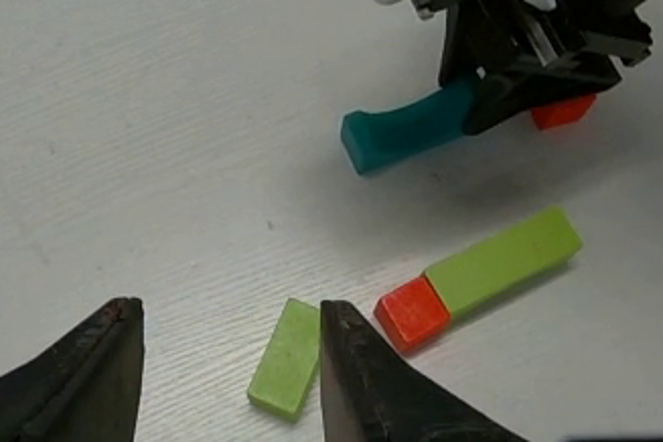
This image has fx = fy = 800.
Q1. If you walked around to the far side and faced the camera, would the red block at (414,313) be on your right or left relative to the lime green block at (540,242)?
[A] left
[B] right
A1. [B] right

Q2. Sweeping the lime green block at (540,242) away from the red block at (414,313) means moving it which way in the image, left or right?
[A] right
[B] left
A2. [A] right

